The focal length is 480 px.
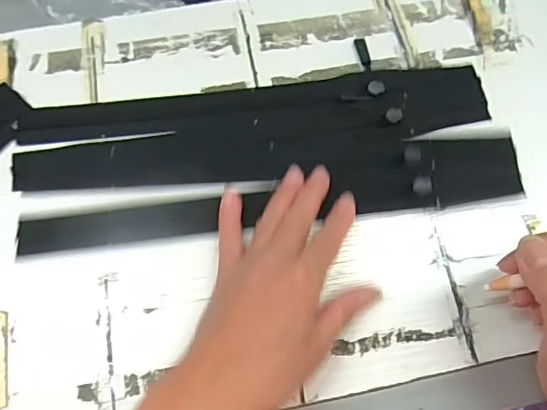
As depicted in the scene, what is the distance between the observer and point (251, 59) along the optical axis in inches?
15.12

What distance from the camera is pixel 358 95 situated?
36.3 cm

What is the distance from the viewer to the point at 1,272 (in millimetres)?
311

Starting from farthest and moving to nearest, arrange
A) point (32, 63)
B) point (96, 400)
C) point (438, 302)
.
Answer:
point (32, 63) → point (438, 302) → point (96, 400)

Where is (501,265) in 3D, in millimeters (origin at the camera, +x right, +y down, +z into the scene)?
(133, 35, 291)

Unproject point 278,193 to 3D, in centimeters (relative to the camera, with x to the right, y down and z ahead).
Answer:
(0.3, -0.8, 33.4)

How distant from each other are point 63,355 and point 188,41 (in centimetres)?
25.2

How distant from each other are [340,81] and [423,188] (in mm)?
106

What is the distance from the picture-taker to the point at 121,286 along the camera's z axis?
1.037 ft

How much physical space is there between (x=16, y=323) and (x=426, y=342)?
0.26m

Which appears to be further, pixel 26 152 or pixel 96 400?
pixel 26 152

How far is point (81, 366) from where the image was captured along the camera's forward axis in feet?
0.97

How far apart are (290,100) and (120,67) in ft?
0.45

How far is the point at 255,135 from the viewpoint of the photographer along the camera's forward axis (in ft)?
1.17

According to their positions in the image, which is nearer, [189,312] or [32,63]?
[189,312]

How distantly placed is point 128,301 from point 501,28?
1.191 ft

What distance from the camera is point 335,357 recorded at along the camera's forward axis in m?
0.31

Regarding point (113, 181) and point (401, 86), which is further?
point (401, 86)

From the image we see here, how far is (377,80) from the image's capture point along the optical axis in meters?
0.37

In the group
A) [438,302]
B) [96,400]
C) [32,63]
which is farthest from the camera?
[32,63]

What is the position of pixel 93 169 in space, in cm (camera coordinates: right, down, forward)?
(-12.9, -2.6, 34.0)

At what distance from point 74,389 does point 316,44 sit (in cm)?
30.7

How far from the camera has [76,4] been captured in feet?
1.32
